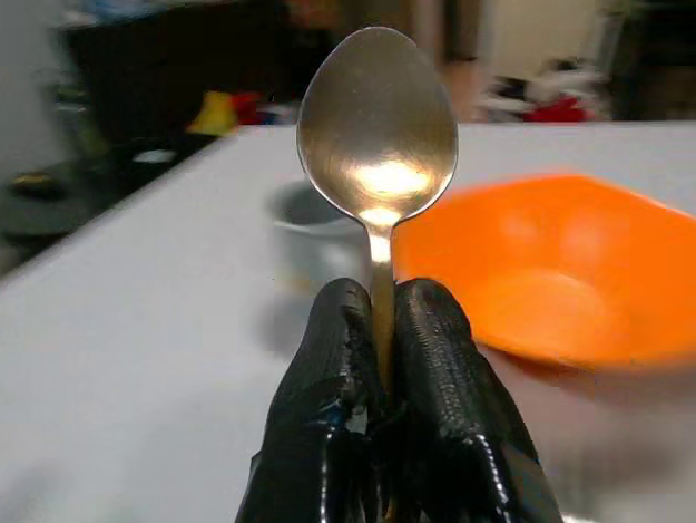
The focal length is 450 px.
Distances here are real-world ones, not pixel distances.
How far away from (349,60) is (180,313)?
27.6 centimetres

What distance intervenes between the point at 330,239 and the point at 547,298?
0.16 m

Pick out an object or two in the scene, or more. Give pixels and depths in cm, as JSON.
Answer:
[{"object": "metal spoon", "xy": [375, 128], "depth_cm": 12.4}, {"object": "orange bowl", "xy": [545, 274], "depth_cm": 32.7}]

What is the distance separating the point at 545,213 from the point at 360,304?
284 mm

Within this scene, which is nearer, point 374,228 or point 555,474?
point 374,228

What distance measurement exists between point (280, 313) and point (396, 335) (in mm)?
259

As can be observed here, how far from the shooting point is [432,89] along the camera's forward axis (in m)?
0.13

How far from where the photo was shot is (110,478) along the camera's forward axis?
24.0 cm

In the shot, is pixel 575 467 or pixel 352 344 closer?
pixel 352 344

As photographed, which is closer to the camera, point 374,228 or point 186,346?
point 374,228

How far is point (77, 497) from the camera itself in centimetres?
23.3

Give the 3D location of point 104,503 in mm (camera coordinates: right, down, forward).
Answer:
(-123, 122, 229)

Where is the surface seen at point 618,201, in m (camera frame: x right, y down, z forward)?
(0.182, -0.040, 0.305)

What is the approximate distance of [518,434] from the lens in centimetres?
6.1

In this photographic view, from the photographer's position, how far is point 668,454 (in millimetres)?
220

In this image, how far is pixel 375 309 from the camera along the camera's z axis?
0.321ft

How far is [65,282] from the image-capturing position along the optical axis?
406mm

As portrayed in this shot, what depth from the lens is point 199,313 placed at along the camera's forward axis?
1.140 feet
